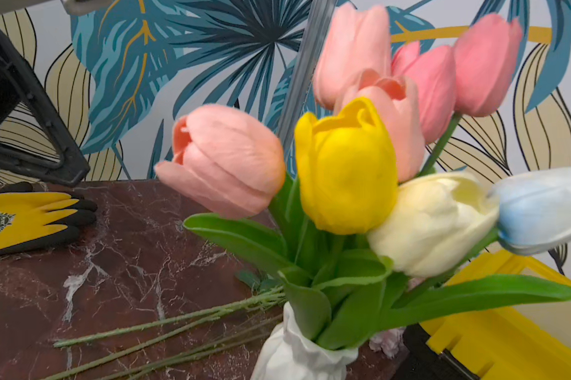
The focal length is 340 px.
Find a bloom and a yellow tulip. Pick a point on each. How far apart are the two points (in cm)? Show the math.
Bloom: pixel (226, 167), depth ≈ 10.8 cm
Yellow tulip: pixel (343, 144), depth ≈ 10.1 cm
Difference in the image plane ≈ 3.6 cm
Depth difference = 10.8 - 10.1 = 0.7 cm
Distance = √(difference in the image plane² + depth difference²) = √(3.6² + 0.7²) = 3.7 cm
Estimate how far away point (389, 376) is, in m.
0.424
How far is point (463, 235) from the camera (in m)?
0.113
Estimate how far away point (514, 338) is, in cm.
26.7
